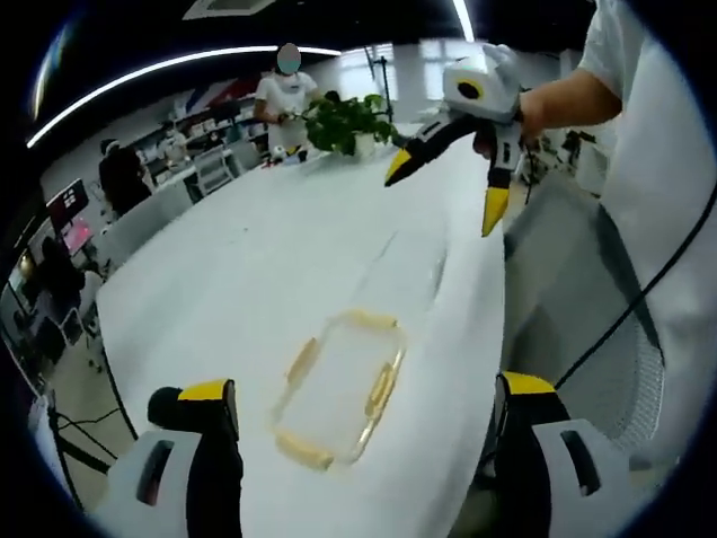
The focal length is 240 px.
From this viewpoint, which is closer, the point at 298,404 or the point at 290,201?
the point at 298,404

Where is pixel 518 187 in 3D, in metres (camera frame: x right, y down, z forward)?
(1.754, -0.900, 2.106)

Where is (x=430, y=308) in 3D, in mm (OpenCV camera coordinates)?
(99, 54, 318)

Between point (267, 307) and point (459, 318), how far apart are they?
0.942 feet

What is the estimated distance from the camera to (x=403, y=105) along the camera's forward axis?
14.237 feet

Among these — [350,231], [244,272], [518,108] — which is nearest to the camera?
[518,108]

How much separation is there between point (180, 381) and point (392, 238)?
17.80 inches

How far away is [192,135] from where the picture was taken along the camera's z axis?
314.8 centimetres

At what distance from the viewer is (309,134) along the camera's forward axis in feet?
2.60

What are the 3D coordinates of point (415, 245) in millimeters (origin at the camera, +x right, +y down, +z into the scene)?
(104, -44, 430)

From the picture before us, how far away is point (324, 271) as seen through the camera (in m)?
0.41

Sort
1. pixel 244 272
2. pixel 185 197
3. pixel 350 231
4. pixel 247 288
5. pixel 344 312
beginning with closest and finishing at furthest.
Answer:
pixel 344 312 → pixel 247 288 → pixel 244 272 → pixel 350 231 → pixel 185 197

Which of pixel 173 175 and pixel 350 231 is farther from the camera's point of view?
pixel 173 175

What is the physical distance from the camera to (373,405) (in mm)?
208

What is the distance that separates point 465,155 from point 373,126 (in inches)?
15.89

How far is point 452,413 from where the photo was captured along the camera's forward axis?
0.20 metres

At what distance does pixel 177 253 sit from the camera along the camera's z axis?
0.57 m

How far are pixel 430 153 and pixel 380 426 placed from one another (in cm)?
29.8

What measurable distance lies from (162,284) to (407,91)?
5.58 m

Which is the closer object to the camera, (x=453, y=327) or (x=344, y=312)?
(x=453, y=327)

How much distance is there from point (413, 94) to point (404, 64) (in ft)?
2.54

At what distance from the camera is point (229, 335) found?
32.3cm

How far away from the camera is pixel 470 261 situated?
0.38m
